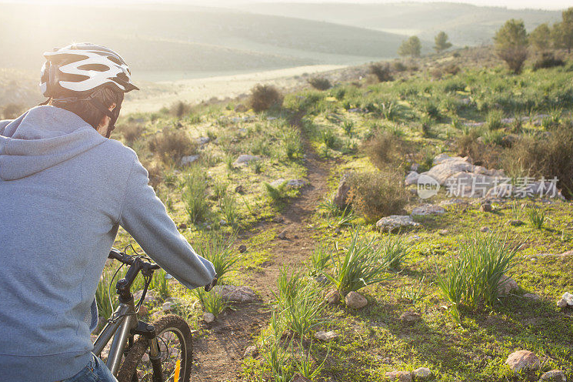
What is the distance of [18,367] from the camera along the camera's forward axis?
1166mm

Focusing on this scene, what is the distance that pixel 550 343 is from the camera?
2.71m

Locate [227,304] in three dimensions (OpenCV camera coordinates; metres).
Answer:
(-0.57, 1.09, 3.62)

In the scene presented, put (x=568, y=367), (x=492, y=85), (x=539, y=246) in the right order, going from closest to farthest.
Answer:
(x=568, y=367) → (x=539, y=246) → (x=492, y=85)

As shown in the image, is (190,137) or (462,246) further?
(190,137)

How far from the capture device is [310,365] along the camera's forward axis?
2.59m

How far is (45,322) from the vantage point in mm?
1176

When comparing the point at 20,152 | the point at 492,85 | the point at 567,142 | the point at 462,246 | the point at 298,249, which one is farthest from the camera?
the point at 492,85

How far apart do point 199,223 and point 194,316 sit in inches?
100

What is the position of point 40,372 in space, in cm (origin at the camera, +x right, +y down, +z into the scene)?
(-79, 58, 120)

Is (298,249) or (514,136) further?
(514,136)

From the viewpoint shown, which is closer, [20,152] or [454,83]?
[20,152]

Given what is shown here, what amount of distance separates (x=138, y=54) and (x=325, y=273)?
7250 centimetres

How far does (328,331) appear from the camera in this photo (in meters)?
3.12

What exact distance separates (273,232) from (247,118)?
774 centimetres

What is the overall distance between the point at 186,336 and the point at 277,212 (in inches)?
150

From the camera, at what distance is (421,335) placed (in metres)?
2.99

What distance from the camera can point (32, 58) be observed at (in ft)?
179

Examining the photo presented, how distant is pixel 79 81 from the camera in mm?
1557

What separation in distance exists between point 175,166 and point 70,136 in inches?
306

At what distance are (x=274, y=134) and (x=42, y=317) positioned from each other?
9221mm

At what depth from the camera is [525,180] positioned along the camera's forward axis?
5.48m

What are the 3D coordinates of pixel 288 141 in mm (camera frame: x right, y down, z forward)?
(32, -1150, 8692)
